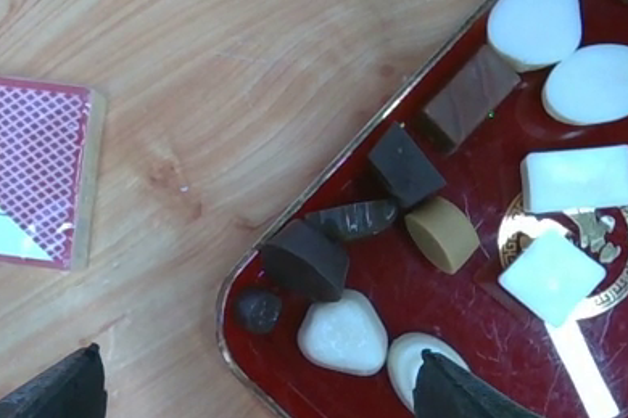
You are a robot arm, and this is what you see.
Quick check: width of the white block at (553,275)? Tell me briefly. Best guess: 0.03m.
i need the depth for the white block at (553,275)
Tell me briefly. 0.24m.
